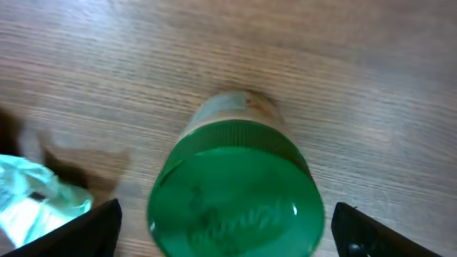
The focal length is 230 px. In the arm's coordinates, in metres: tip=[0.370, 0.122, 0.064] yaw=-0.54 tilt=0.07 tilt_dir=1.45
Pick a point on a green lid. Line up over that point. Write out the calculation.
Green lid: pixel (235, 200)
Going straight down, the gripper lands at: (225, 212)
Offset right in the picture ≈ 0.003 m
Offset up in the picture ≈ 0.020 m
Picture right, in the arm's axes = (cos(yaw), sin(yaw)) = (cos(-0.54), sin(-0.54)) = (0.858, -0.514)
Picture up, in the arm's axes = (-sin(yaw), cos(yaw)) = (0.514, 0.858)
Move = offset right · picture right + offset up · picture up = 0.003 · (0.858, -0.514) + 0.020 · (0.514, 0.858) = (0.013, 0.016) m
Goal = tip + move = (0.370, 0.122) + (0.013, 0.016) = (0.383, 0.138) m
Distance to move = √(0.013² + 0.016²) = 0.021 m
Already lined up (within 0.02 m)? 0.021 ≥ 0.02, so no
